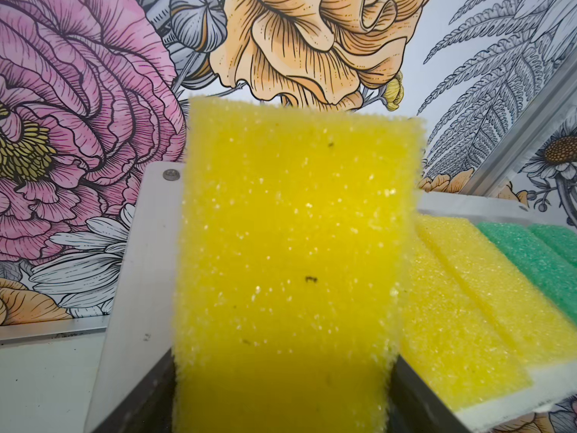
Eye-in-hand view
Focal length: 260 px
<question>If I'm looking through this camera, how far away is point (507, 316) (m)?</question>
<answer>Approx. 0.174 m.</answer>
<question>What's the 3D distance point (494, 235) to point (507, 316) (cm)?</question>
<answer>Approx. 10.8 cm.</answer>
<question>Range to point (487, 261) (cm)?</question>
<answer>Approx. 21.4 cm.</answer>
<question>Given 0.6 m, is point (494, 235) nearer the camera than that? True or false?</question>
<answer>True.</answer>
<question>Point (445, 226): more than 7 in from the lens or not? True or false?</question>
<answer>True.</answer>
